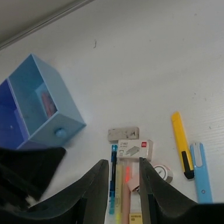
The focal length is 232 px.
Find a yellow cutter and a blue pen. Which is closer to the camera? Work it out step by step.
Yellow cutter: at (181, 144), depth ~ 33.3 cm
Blue pen: at (113, 170), depth ~ 37.6 cm
Comparison: 33.3 < 37.6
Closer to the camera: yellow cutter
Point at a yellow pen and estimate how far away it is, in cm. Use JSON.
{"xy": [117, 196], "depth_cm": 36.0}
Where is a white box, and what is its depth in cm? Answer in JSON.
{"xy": [136, 147], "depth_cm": 35.6}
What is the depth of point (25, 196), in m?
0.25
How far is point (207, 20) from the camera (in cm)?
37.3
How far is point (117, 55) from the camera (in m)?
0.44
